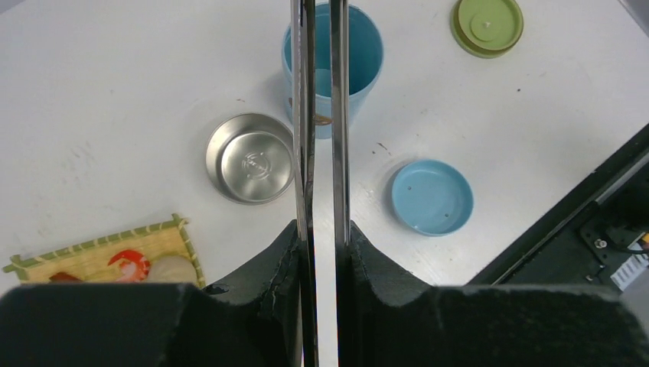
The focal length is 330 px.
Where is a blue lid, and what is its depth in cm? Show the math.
Pixel: (431, 189)
Endpoints: (397, 174), (466, 220)
Span in the image = √((466 − 397)² + (220 − 174)²) = 83 px
Physical span ≈ 11.2 cm
Distance = focal length × physical span / span in the image = 330 × 11.2 / 83 = 44.5 cm
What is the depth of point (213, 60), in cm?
47.7
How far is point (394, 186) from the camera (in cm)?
45.7
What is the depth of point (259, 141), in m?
0.47
